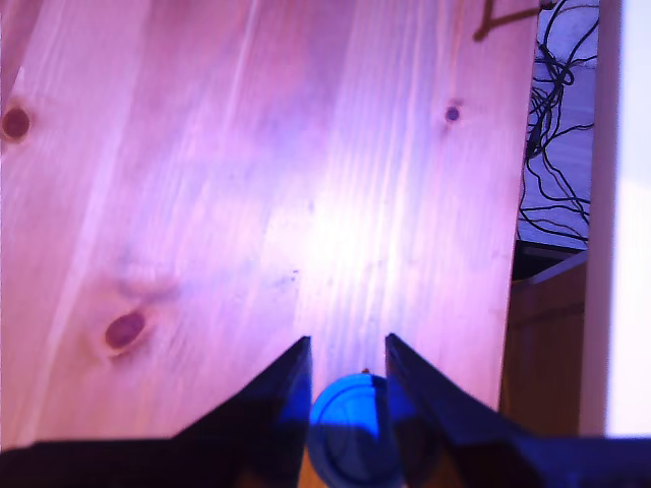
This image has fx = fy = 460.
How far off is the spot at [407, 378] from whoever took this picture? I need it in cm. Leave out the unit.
10.2

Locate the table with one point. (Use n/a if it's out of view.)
[255, 183]

